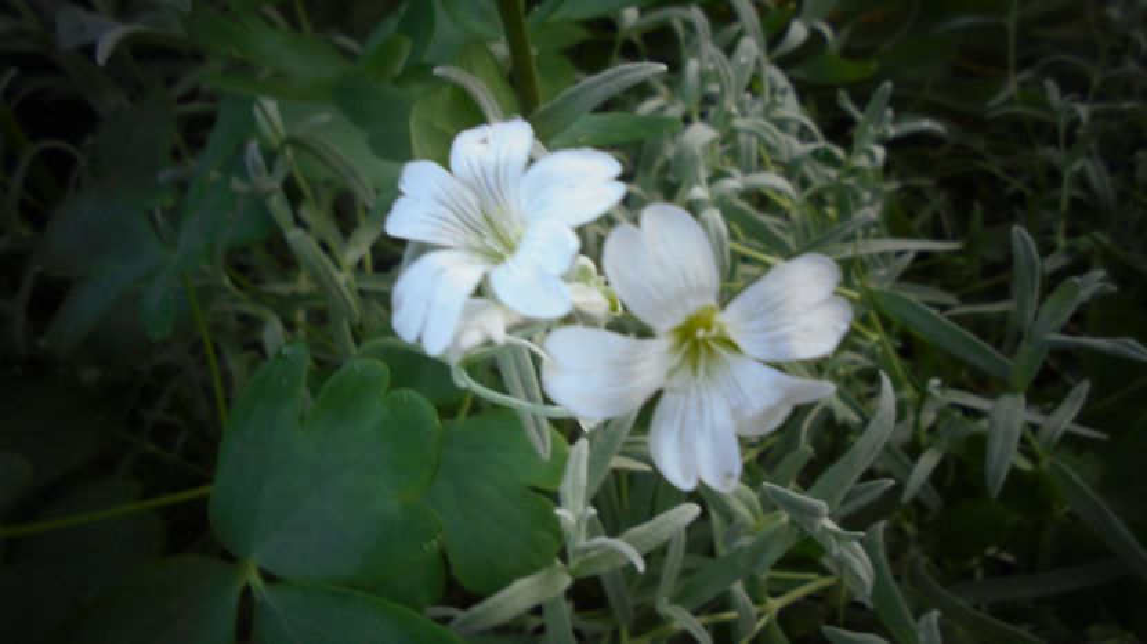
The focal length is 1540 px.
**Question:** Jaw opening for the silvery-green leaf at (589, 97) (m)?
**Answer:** 0.003 m

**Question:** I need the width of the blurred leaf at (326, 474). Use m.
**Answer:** 0.021 m

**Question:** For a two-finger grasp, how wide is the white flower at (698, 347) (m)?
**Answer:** 0.023 m

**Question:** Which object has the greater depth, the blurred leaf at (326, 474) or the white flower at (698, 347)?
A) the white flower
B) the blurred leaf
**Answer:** B) the blurred leaf

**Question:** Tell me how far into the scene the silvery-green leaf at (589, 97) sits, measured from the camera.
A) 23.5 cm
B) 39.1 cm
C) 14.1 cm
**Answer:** C) 14.1 cm

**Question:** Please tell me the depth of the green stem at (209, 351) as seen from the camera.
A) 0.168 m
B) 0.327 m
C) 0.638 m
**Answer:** A) 0.168 m

